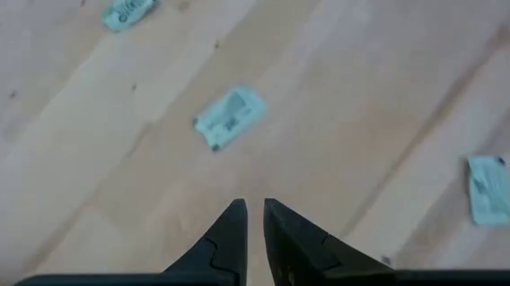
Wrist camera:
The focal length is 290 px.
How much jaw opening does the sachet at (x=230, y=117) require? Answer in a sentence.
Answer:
A gripper closing on the sachet at (x=230, y=117) needs an opening of about 3.3 centimetres.
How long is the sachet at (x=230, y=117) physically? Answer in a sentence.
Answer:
The physical length of the sachet at (x=230, y=117) comes to roughly 6.0 centimetres.
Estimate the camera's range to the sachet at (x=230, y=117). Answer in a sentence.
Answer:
The sachet at (x=230, y=117) has a depth from the camera of 25.3 centimetres.
